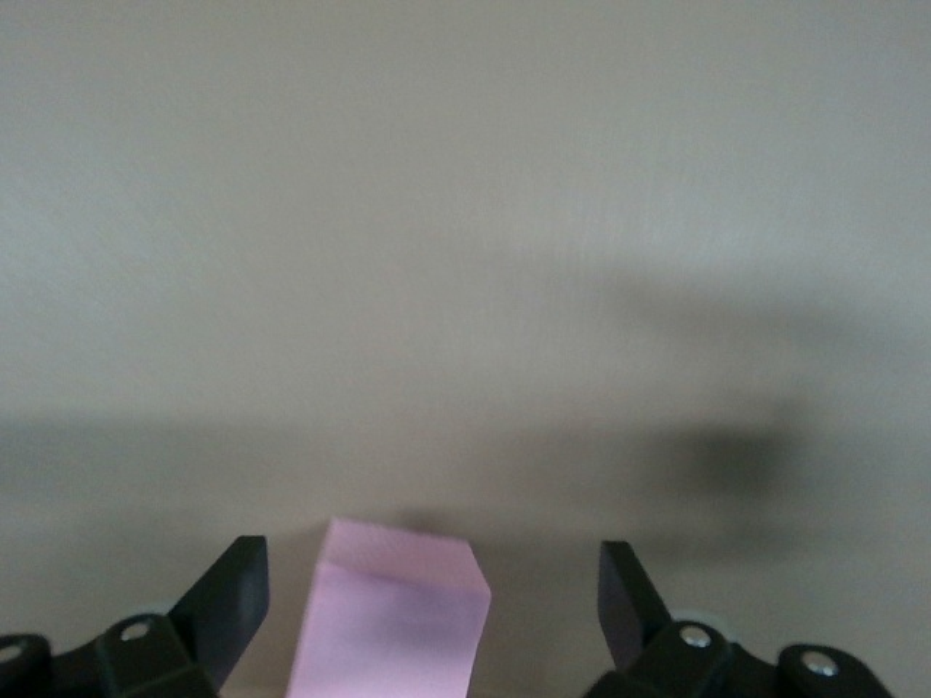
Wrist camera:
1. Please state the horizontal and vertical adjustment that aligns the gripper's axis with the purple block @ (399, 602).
14 millimeters to the left / 24 millimeters down
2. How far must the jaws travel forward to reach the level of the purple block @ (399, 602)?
25 millimeters
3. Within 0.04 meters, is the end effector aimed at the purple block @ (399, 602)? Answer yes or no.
Yes
